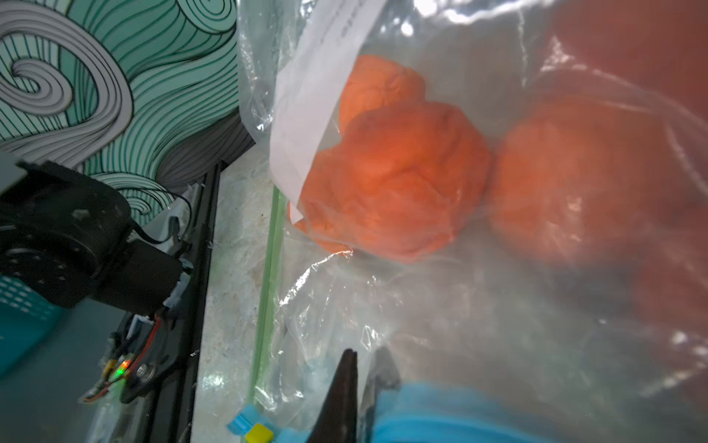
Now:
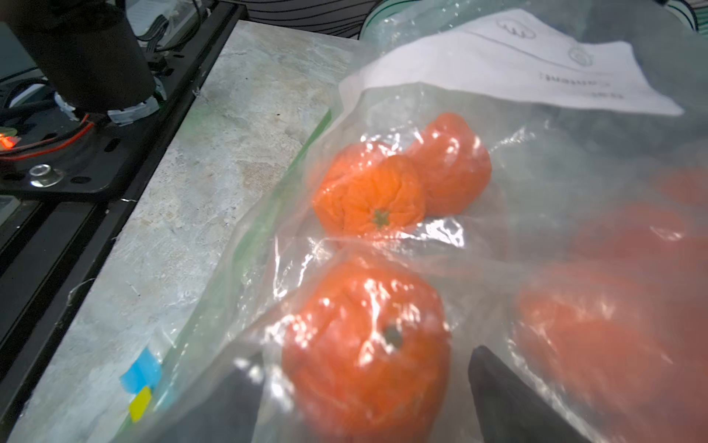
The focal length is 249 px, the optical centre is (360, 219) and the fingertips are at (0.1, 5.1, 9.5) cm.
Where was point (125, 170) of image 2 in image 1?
[186, 334]
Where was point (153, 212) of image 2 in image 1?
[210, 350]
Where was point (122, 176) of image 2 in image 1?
[185, 339]
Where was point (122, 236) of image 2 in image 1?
[198, 380]
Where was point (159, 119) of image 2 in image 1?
[195, 283]
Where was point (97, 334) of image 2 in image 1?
out of view
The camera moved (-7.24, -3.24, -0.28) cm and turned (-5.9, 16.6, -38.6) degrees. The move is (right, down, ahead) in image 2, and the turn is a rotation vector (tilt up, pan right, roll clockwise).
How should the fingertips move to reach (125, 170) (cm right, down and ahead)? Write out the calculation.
Match in image 1: (186, 334)
Lens distortion: small
Without the rotation = (186, 334) rotated by (5.9, -16.6, 38.6) degrees = (14, 137)
Shift in x = 14 - 125 = -111 px
Pixels from centre = 14 - 360 = -346 px
Depth = (focal length * move right - pixels from centre * move ahead) / shift = (249 * (-7.24) - (-346) * (-0.28)) / (-111) = (-1802.76 - 96.88) / (-111) = -1899.64 / (-111) = 17.1 cm
Right of the camera: about -16.2 cm
Down from the camera: about -3.1 cm
Offset = (right, down, depth) - fingertips = (-16.2, -3.1, 17.1) - (0.1, 5.1, 9.5) = (-16.3, -8.2, 7.6) cm
Is that point where the fingertips would close? no
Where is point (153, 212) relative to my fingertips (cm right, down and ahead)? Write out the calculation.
Match in image 1: (210, 350)
Lens distortion: small
Without the rotation = (210, 350) rotated by (5.9, -16.6, 38.6) degrees = (36, 174)
Shift in x = 36 - 153 = -117 px
Pixels from centre = 36 - 360 = -324 px
Depth = (focal length * move right - pixels from centre * move ahead) / shift = (249 * (-7.24) - (-324) * (-0.28)) / (-117) = (-1802.76 - 90.72) / (-117) = -1893.48 / (-117) = 16.2 cm
Right of the camera = (x - centre x) * depth / focal length = (153 - 360) * 16.2 / 249 = -13.5 cm
Down from the camera = (y - centre y) * depth / focal length = (212 - 219) * 16.2 / 249 = -0.5 cm
Offset = (right, down, depth) - fingertips = (-13.5, -0.5, 16.2) - (0.1, 5.1, 9.5) = (-13.6, -5.6, 6.7) cm
Is that point where the fingertips would close? no
